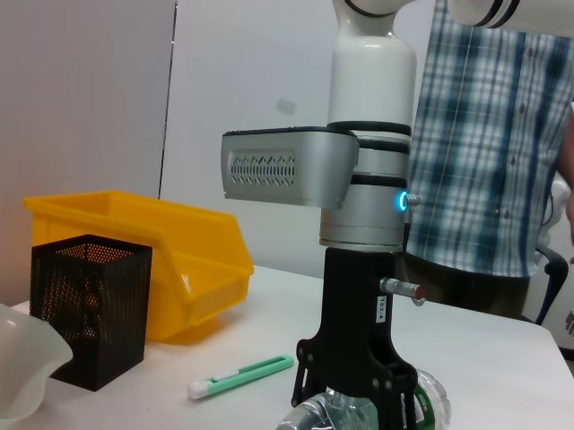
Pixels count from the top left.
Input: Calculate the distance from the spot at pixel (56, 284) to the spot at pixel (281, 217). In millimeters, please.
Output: About 493 millimetres, straight-line.
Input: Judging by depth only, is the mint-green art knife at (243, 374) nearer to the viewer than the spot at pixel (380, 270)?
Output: no
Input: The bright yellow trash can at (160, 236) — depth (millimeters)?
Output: The camera is 515 millimetres from the bright yellow trash can at (160, 236).
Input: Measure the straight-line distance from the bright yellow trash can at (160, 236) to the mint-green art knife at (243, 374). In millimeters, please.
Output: About 148 millimetres apart.
